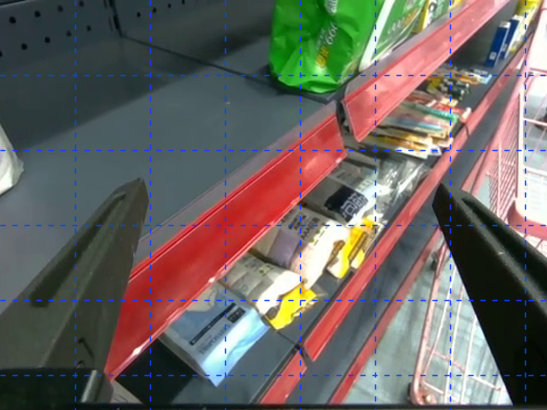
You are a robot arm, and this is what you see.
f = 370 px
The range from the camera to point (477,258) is 10.5 centimetres.
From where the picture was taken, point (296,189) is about 27.7 centimetres away.
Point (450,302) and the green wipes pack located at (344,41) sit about 115.8 centimetres from each other.
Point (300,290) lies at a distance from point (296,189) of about 39.8 centimetres.
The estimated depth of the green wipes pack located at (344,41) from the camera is 28.0 centimetres.
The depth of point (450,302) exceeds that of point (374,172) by 41.2 centimetres.
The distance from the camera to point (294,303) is 63.5 centimetres.
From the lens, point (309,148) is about 28.2 centimetres away.
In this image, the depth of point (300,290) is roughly 64.1 centimetres.
